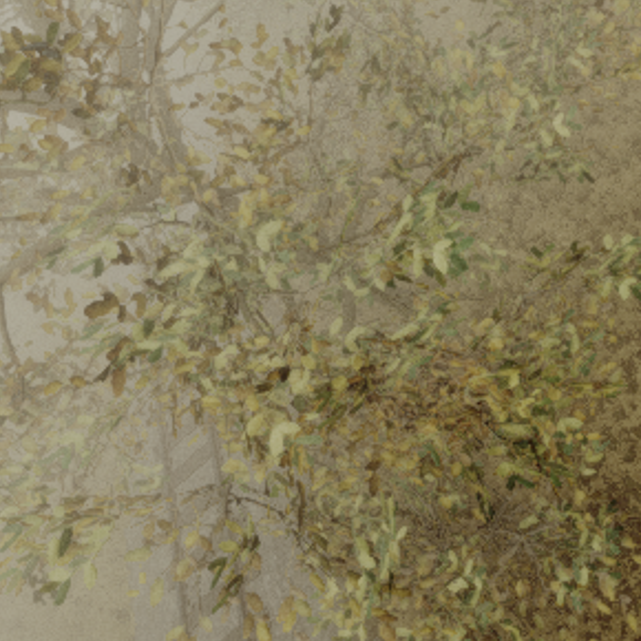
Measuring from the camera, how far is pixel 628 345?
1129 centimetres

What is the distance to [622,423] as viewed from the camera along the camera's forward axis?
1121 centimetres

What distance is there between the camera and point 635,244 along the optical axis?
6.57 meters

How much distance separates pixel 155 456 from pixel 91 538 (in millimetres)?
12904

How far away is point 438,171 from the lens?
7.20 meters

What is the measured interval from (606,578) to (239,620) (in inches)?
332

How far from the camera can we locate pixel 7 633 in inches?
857

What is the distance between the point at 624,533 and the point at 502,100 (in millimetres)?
6875

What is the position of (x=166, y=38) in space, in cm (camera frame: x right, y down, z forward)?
(-591, -1148, 2879)

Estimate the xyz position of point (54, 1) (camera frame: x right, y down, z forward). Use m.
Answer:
(-1.73, -2.17, 4.91)

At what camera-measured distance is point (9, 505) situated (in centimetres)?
849

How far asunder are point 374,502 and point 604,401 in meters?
4.08

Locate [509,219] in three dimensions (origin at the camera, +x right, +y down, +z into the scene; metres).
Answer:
(4.03, -2.15, 14.25)

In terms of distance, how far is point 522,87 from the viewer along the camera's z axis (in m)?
7.54

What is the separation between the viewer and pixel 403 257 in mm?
4869

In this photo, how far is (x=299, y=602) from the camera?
5.80m
